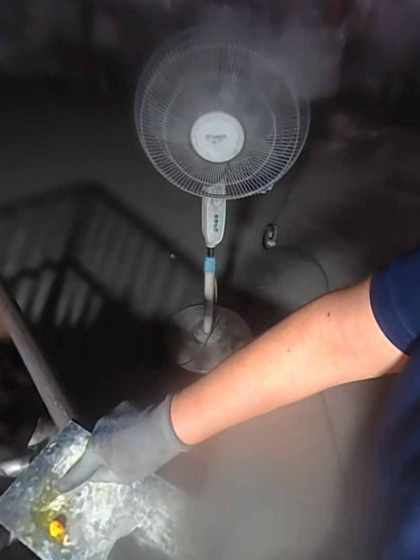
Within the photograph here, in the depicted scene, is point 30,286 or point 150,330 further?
point 30,286

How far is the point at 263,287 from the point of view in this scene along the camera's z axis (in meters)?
1.791

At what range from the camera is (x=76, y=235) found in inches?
93.04

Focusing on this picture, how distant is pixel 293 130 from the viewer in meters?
0.811

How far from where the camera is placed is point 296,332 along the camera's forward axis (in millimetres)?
335

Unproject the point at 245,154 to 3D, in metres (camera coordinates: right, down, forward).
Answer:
(0.087, -0.302, 0.861)

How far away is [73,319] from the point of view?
1609 millimetres

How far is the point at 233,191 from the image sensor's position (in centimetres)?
97.1

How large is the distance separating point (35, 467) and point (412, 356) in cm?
41.6

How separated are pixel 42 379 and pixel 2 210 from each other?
181.4cm

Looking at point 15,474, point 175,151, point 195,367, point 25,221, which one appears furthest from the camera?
point 25,221

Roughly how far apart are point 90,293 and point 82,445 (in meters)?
1.331

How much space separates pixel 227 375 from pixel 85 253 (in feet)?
5.337

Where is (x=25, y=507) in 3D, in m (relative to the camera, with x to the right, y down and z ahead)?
(-0.198, 0.244, 0.383)

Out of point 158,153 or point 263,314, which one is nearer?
point 158,153

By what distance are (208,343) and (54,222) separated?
1392 millimetres

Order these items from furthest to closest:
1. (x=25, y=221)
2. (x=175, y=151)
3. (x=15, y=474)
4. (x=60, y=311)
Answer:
1. (x=25, y=221)
2. (x=60, y=311)
3. (x=175, y=151)
4. (x=15, y=474)

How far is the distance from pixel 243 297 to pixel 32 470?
1372 millimetres

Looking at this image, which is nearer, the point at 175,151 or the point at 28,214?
the point at 175,151

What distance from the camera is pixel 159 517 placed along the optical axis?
379 mm

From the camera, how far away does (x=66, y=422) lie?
1.508ft

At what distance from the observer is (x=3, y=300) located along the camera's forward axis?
0.618m

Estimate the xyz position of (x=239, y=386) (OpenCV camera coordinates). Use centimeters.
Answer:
(2.8, 10.4, 34.7)
